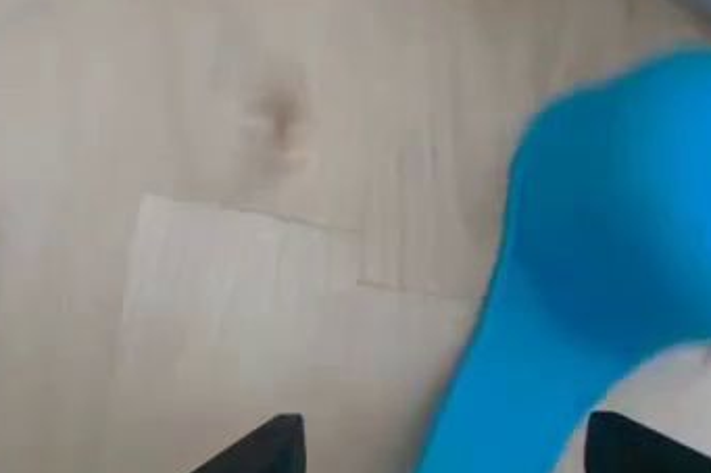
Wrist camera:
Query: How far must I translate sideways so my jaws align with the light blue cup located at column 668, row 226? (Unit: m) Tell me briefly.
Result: Estimate: 0.046 meters to the right.
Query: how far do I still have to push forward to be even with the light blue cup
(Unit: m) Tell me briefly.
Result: The light blue cup: 0.034 meters.
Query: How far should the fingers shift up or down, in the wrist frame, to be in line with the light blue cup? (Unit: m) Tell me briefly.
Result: Approximately 0.028 meters up.
